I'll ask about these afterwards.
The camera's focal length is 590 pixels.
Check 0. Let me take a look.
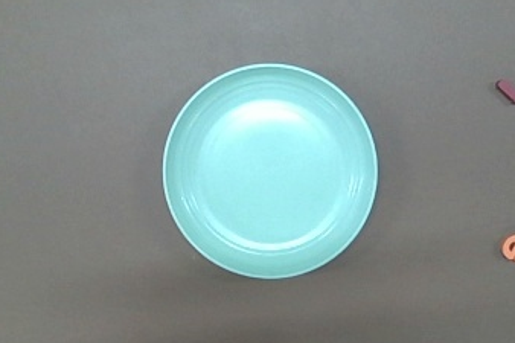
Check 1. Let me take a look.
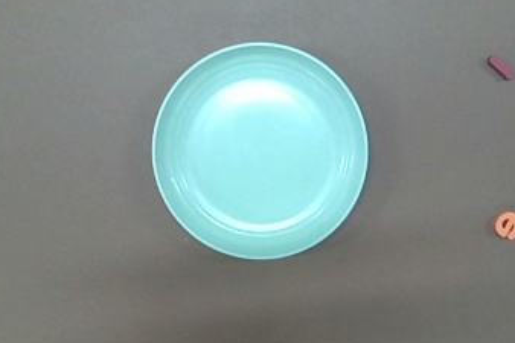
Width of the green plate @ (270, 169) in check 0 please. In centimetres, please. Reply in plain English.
I'd estimate 19.8 centimeters.

